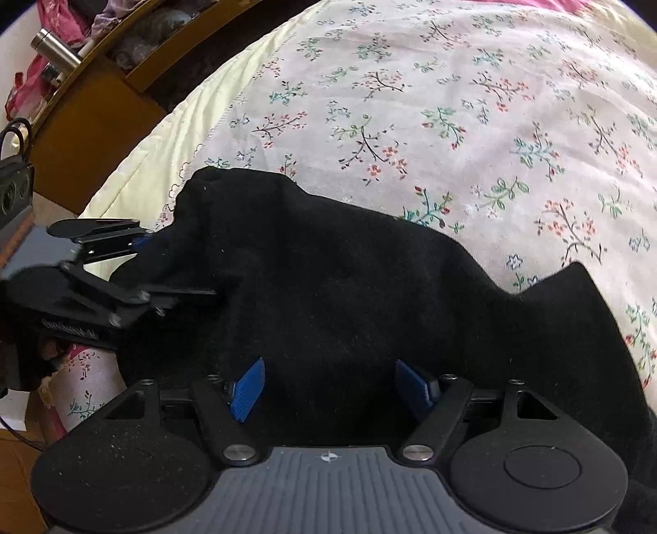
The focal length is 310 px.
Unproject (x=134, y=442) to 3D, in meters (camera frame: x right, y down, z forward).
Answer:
(-0.046, 0.036, 0.051)

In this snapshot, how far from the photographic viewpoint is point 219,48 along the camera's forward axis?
700 mm

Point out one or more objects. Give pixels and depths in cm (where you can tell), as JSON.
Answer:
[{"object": "steel bottle", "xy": [56, 49]}, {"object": "wooden shelf", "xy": [102, 82]}, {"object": "pants", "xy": [349, 287], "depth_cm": 14.9}]

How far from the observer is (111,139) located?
53.3 cm

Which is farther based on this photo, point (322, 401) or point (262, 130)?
point (262, 130)

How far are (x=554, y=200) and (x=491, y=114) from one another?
85mm

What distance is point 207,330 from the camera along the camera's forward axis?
16.3cm

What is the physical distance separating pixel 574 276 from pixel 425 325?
81mm

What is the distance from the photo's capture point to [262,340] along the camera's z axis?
154mm

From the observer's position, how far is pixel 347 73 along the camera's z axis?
0.237 meters

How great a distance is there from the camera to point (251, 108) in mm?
264

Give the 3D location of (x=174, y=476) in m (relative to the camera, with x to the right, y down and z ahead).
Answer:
(-0.031, 0.037, 0.044)

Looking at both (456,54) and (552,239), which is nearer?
(552,239)

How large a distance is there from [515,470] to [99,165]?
890 mm

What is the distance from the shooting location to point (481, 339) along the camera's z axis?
0.122m

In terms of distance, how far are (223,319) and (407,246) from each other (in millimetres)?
108

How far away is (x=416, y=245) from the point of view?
0.142 m

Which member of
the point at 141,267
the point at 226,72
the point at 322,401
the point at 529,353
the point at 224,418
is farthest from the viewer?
the point at 226,72
